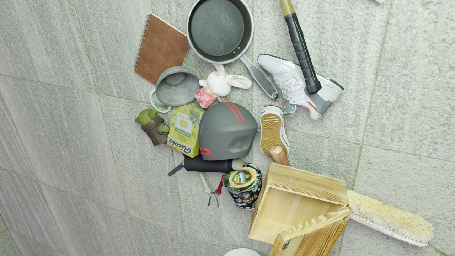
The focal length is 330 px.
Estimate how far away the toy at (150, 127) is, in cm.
120.0
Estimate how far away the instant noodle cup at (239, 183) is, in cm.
112.1
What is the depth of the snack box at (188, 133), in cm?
112.1
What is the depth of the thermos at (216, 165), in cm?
113.1
